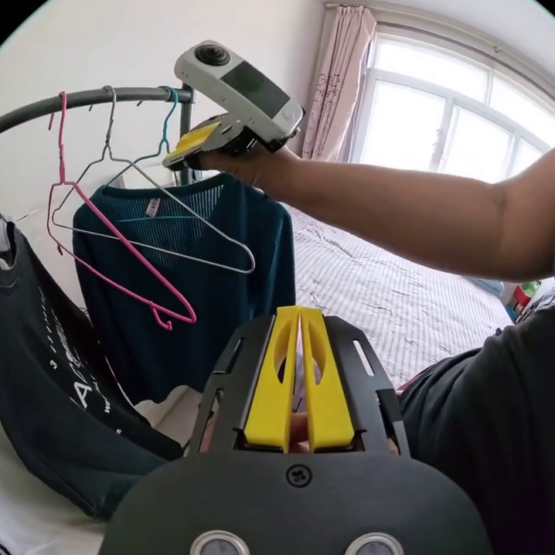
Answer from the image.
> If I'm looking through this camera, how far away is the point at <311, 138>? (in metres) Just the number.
2.341
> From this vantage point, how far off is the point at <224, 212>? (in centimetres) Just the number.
42.1
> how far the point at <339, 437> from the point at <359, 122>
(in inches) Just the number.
125.8
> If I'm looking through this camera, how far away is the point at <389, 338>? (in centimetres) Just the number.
108.2
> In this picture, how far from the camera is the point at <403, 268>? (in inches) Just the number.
69.9
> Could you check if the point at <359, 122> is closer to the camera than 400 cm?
Yes.
